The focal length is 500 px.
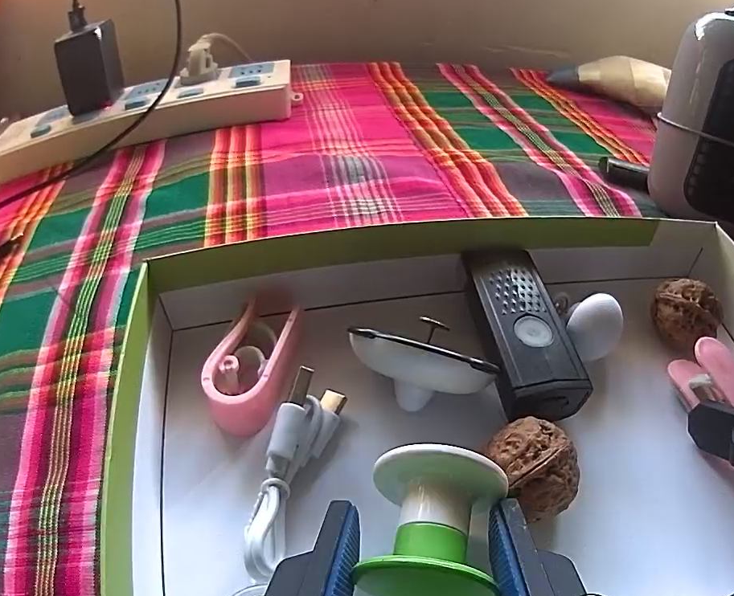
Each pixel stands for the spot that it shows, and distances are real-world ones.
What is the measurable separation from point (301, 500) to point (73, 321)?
0.429 feet

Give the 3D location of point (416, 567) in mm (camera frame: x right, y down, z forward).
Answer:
(9, 51, 84)

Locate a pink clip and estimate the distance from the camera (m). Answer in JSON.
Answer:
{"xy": [250, 369], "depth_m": 0.149}

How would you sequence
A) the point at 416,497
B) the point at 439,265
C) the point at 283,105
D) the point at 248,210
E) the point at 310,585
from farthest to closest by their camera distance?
the point at 283,105, the point at 248,210, the point at 439,265, the point at 416,497, the point at 310,585

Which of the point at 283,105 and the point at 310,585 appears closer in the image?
the point at 310,585

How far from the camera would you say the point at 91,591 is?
0.108 metres

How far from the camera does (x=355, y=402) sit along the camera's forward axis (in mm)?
154

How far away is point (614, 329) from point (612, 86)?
350 mm

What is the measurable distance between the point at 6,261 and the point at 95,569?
19.3cm

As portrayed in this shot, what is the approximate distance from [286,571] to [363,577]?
0.017 metres

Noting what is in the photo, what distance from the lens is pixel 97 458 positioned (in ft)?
0.462

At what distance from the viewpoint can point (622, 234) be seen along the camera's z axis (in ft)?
0.603

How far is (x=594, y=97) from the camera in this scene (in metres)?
0.412

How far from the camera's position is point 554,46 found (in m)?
0.491

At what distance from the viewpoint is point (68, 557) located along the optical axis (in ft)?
0.375

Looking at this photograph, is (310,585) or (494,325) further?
(494,325)

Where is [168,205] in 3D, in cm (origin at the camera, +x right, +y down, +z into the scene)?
(-10.6, -5.2, 24.8)

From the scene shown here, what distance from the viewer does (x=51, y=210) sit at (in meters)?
0.261

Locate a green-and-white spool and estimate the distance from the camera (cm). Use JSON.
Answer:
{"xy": [435, 525], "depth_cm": 9.8}
